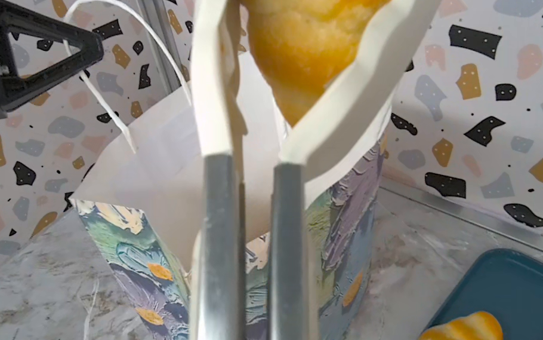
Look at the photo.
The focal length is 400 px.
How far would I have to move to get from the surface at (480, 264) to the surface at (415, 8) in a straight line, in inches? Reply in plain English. The surface at (415, 8) lies at a distance from the surface at (480, 264) of about 17.8 inches.
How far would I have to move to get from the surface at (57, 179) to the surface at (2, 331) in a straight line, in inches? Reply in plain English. The surface at (2, 331) lies at a distance from the surface at (57, 179) of about 10.6 inches.
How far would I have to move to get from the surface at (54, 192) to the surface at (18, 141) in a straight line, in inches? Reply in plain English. The surface at (18, 141) lies at a distance from the surface at (54, 192) of about 4.1 inches.
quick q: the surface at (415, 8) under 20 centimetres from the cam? Yes
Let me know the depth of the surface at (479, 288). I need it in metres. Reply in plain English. The surface at (479, 288) is at a depth of 0.454 metres.
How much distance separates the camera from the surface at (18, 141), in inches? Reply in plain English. Looking through the camera, the surface at (18, 141) is about 24.6 inches away.
